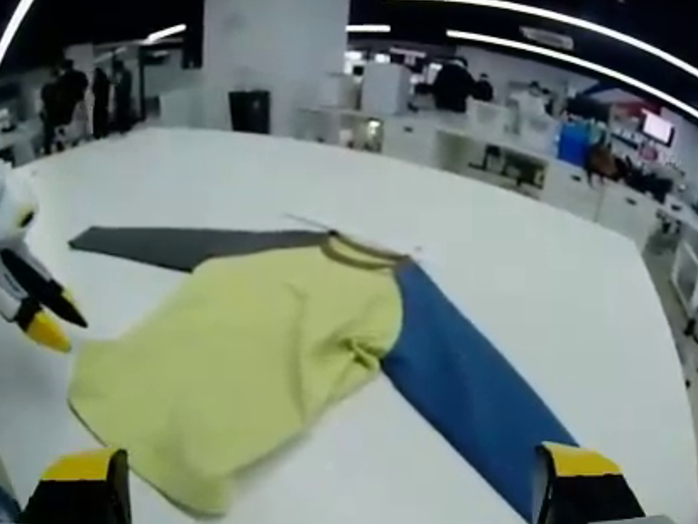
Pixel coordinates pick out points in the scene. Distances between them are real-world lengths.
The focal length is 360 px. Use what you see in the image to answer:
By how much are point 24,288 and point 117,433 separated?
0.18m

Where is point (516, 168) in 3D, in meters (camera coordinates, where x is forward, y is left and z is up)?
(4.034, -2.082, 1.204)

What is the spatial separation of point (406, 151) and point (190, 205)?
1979mm

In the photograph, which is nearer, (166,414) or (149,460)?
(149,460)

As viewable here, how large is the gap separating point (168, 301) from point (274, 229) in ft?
0.81

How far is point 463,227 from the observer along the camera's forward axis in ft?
2.20

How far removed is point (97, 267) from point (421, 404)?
19.22 inches

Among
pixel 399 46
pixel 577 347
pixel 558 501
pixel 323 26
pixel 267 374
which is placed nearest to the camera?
pixel 558 501

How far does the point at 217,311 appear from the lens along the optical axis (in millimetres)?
380

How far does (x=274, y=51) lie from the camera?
2654 millimetres

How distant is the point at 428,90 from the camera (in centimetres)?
399.0

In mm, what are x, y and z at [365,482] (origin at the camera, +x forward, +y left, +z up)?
(226, -14, -160)

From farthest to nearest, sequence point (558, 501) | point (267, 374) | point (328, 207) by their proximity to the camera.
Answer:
point (328, 207), point (267, 374), point (558, 501)

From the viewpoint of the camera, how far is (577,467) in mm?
77

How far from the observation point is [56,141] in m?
3.60

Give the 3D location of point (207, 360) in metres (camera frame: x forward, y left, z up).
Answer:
(0.313, 0.135, -0.093)

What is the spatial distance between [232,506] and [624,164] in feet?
8.26

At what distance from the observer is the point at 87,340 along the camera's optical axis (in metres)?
0.32

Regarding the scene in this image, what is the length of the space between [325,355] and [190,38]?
160.61 inches

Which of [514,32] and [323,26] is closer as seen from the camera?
[323,26]

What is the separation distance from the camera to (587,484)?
0.225 feet

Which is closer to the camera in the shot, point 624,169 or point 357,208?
point 357,208

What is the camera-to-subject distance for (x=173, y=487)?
0.20 metres
